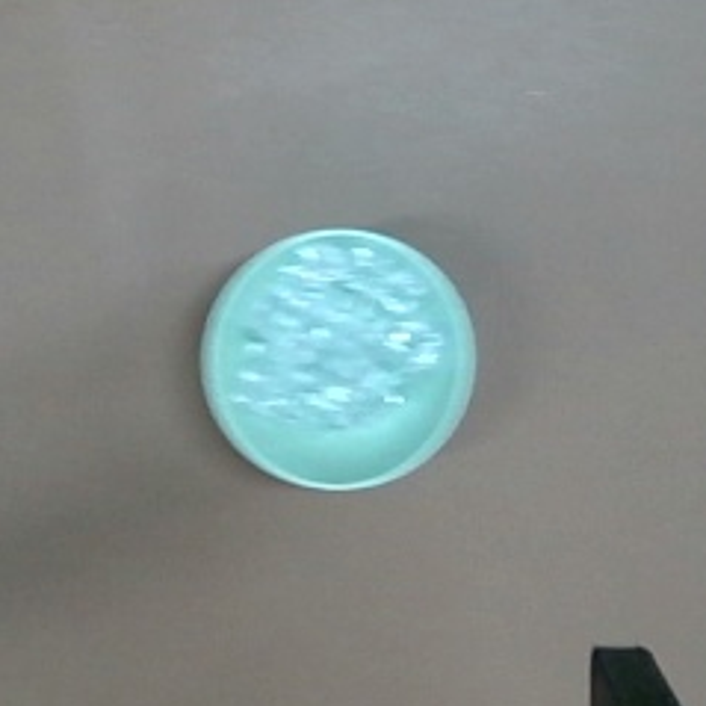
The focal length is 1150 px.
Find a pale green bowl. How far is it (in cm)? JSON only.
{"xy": [335, 459], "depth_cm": 60.1}
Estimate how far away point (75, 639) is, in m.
0.637
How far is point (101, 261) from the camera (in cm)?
62.3
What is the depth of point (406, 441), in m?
0.597
